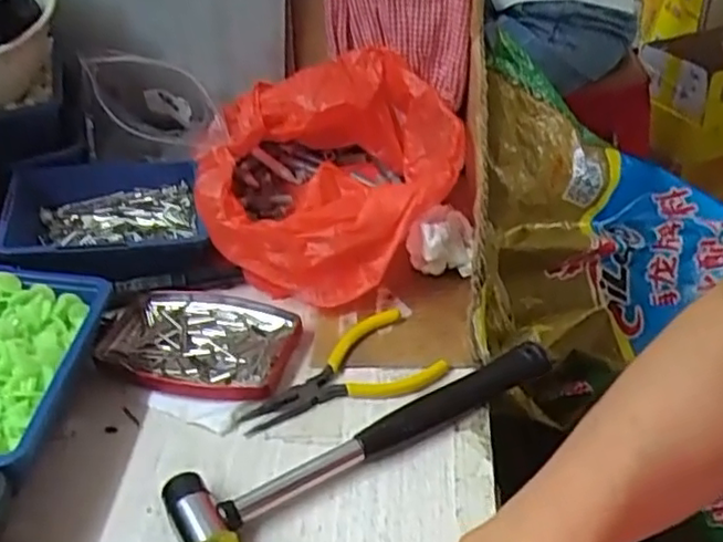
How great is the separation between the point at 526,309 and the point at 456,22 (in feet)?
1.47

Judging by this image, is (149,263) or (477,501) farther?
(149,263)

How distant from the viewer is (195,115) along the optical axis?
0.64 m

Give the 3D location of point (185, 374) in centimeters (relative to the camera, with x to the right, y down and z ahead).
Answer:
(-11.2, 6.6, 45.1)

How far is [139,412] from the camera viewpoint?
431mm

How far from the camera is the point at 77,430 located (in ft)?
1.39

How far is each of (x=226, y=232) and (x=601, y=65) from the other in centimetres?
96.5

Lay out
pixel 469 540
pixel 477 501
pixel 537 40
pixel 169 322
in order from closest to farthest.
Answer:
pixel 469 540, pixel 477 501, pixel 169 322, pixel 537 40

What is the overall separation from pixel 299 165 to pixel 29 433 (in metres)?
0.33

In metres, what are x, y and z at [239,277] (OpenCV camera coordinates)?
(-0.088, 0.004, 0.515)

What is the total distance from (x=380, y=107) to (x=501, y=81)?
0.778ft

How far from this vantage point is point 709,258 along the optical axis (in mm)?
863

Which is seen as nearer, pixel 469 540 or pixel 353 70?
pixel 469 540

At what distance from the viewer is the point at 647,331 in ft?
2.69

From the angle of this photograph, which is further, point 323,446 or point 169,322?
point 169,322

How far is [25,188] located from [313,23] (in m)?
0.34

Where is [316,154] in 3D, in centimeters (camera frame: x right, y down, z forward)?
(-3.9, -10.3, 62.6)

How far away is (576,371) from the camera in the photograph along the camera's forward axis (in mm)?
823

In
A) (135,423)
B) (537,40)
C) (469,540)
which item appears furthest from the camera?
(537,40)

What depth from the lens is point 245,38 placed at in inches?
26.50

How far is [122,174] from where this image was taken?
59.0 centimetres

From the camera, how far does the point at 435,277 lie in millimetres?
512

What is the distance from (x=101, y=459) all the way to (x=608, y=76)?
3.637 feet
